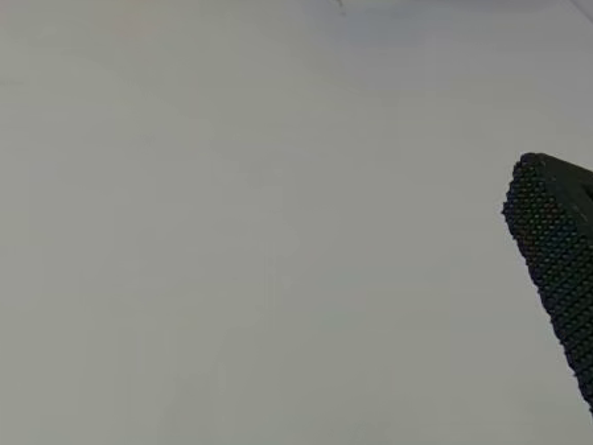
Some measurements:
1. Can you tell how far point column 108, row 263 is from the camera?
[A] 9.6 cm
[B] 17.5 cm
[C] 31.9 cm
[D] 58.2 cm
C
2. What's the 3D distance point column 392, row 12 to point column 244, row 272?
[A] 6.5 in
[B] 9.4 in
B
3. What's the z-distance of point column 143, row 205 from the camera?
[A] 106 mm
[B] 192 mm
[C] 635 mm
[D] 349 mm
D
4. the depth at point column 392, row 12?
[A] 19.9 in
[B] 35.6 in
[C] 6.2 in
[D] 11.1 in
A
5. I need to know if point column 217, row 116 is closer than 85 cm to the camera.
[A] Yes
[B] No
A
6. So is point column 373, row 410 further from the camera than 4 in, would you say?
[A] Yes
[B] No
A
